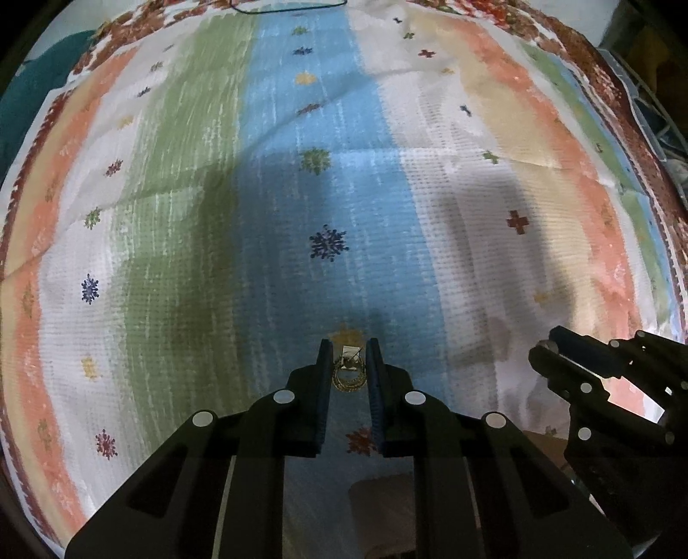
Quick one: depth of the spot at pixel (302, 340)?
It's about 14.0 centimetres away.

Distance, the white tag at (350, 352) to the spot at pixel (261, 145)?
The distance is about 15.1 centimetres.

From this vantage point, how far off is the white tag at (350, 352)?
Around 12.2 centimetres.

